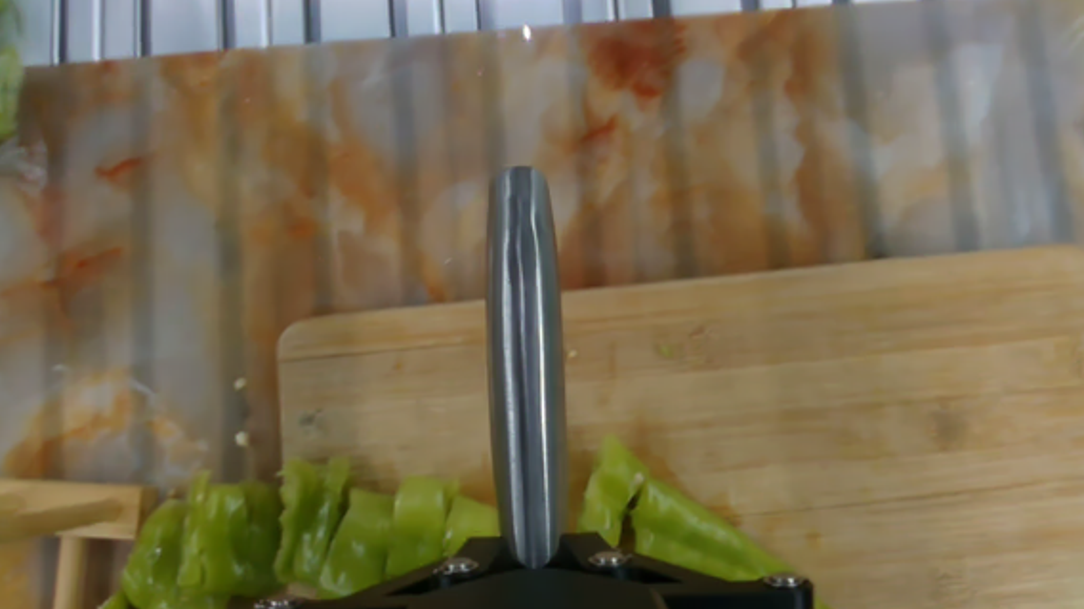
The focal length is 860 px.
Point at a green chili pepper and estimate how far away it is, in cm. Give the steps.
Position in the image: (354, 569)
Edges: (333, 541), (385, 552)
Span in the image = √((385 − 333)² + (552 − 541)²) = 53 px
True span ≈ 2.1 cm
Distance from the camera = focal length × true span / span in the image = 860 × 2.1 / 53 = 34.1 cm
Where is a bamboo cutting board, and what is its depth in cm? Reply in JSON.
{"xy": [871, 401], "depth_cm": 35.1}
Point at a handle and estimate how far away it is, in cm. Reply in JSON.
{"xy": [520, 468], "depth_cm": 15.0}
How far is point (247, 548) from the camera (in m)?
0.346
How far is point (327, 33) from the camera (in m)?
0.402
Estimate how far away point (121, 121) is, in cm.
39.9
